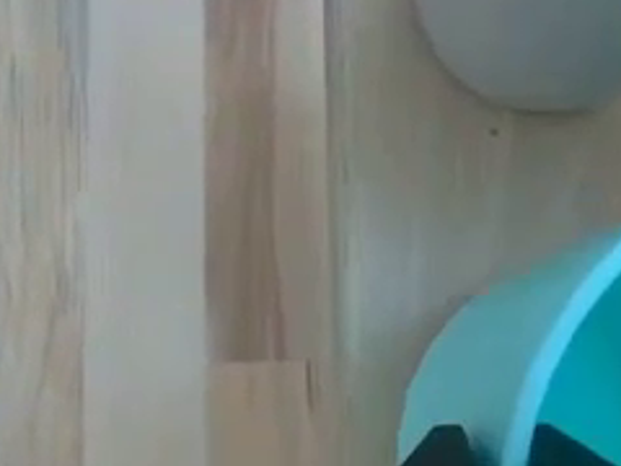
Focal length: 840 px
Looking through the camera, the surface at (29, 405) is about 314 mm away.
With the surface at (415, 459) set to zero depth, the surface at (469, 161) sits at 106 mm.
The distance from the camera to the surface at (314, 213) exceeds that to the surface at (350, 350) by 161 mm.
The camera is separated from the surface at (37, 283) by 324 mm.
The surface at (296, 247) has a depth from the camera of 341 mm.
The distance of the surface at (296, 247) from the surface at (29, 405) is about 115 mm.
